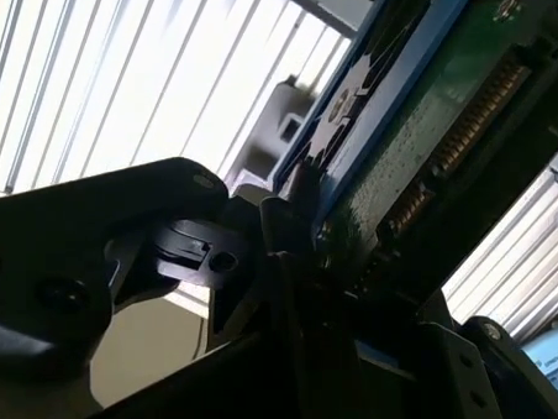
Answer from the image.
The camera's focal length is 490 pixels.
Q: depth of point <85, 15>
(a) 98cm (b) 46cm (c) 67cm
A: b
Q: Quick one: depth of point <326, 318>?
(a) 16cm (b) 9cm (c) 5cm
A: b
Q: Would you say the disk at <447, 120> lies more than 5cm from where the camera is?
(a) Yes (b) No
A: a
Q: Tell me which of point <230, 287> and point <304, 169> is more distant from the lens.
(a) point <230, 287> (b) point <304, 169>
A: b
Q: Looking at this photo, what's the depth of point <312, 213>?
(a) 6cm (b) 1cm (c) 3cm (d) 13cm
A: d
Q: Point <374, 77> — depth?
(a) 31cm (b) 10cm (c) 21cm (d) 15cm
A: d
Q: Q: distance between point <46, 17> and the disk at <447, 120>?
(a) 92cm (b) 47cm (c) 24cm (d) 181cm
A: b
